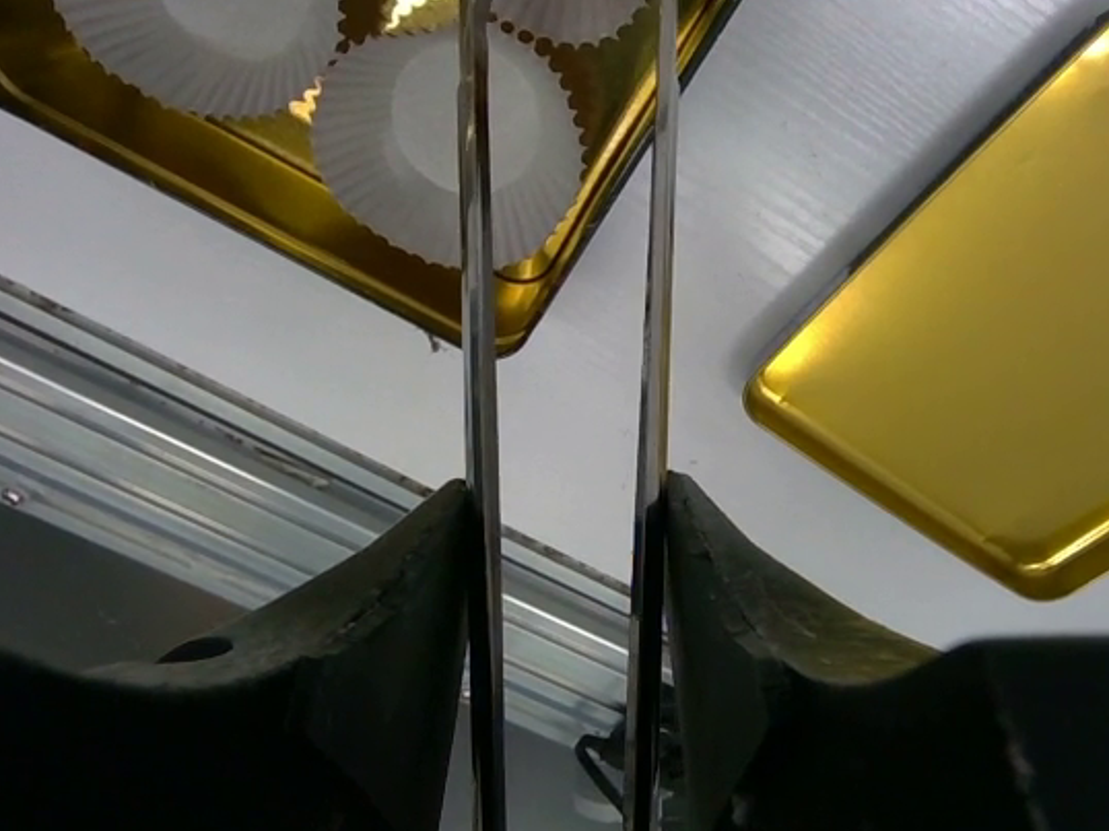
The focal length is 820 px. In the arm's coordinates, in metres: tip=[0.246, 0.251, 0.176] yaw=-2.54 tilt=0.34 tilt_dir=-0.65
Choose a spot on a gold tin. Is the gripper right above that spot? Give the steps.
Gold tin: pixel (1027, 372)
Going straight down, the gripper lands at: (631, 215)
Error right in the image ≈ 0.143 m
Error up in the image ≈ -0.055 m
Image right, in the arm's axes = (cos(yaw), sin(yaw)) = (cos(-2.54), sin(-2.54)) = (-0.824, -0.566)
Image up, in the arm's axes = (-sin(yaw), cos(yaw)) = (0.566, -0.824)
Move = error right · image right + error up · image up = 0.143 · (-0.824, -0.566) + (-0.055) · (0.566, -0.824) = (-0.149, -0.036) m
New position = tip + move = (0.246, 0.251) + (-0.149, -0.036) = (0.097, 0.215) m
Length of the move = √((-0.149)² + (-0.036)²) = 0.153 m
Lined up (within 0.02 m)? 0.153 ≥ 0.02, so no
